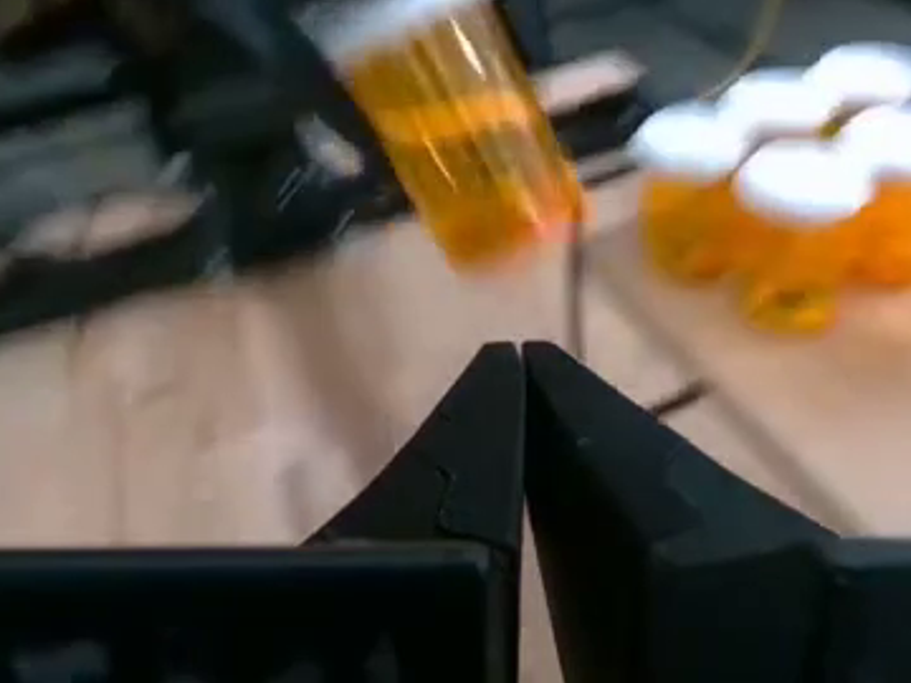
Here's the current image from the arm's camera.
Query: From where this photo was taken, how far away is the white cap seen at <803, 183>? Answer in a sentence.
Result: It's about 29.9 cm away.
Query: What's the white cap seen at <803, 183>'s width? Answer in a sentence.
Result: I'd estimate 4.8 cm.
